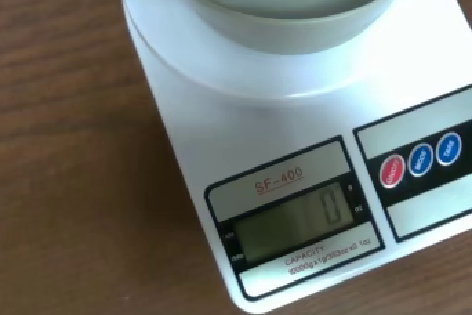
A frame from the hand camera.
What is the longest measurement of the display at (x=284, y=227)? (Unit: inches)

around 2.0 in

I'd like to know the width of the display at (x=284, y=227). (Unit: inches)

Maybe 0.8 in.

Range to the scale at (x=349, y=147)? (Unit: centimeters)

Looks like 20.5 cm.

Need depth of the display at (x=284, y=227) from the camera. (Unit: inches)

Roughly 7.9 in from the viewpoint.

